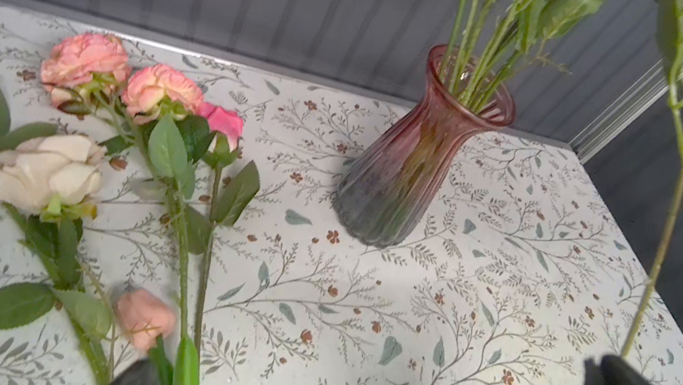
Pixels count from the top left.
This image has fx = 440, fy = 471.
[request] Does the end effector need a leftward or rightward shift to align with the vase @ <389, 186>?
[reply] right
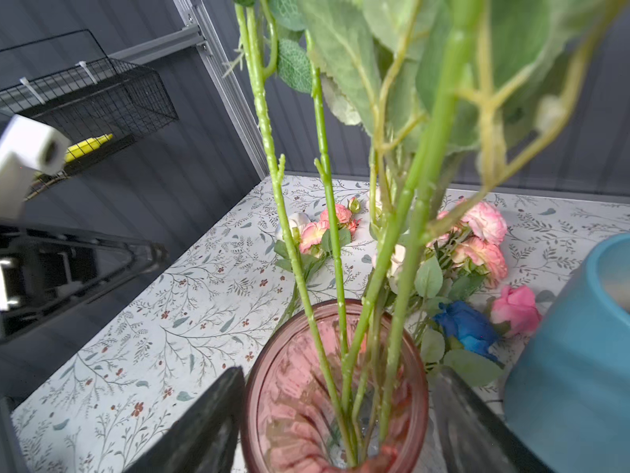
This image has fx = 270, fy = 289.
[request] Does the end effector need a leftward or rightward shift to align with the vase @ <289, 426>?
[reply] left
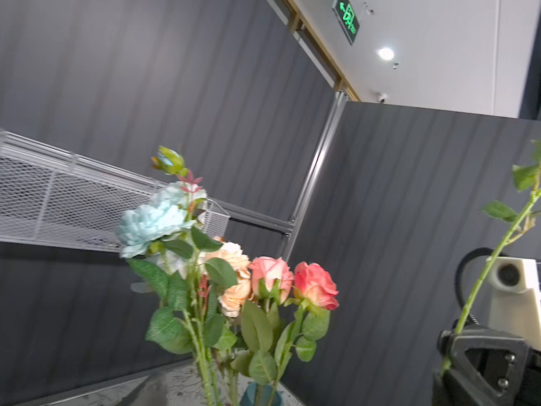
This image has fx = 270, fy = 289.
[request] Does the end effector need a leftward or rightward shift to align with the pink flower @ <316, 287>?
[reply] right
